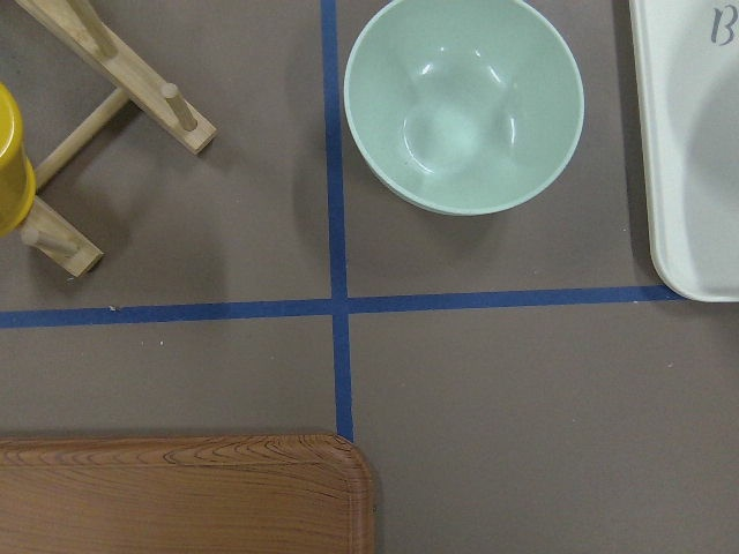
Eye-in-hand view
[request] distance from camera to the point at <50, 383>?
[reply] 12.5 in
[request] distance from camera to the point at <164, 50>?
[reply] 13.5 in
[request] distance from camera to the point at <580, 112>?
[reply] 11.6 in
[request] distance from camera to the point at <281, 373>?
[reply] 12.8 in
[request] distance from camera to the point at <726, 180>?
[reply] 14.0 in
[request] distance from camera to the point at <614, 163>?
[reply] 13.9 in
